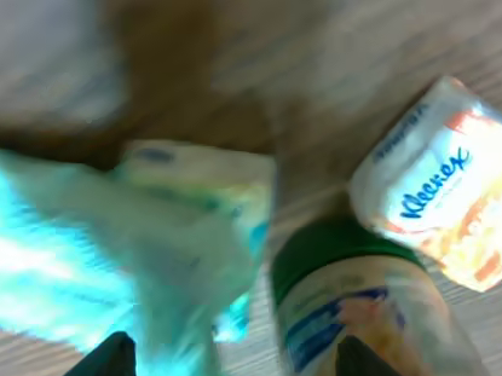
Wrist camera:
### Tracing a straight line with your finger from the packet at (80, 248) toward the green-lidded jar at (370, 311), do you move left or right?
Right

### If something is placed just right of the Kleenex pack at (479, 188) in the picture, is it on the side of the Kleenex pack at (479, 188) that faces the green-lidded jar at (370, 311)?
No

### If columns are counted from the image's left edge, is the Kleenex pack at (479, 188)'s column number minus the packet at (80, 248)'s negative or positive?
Positive

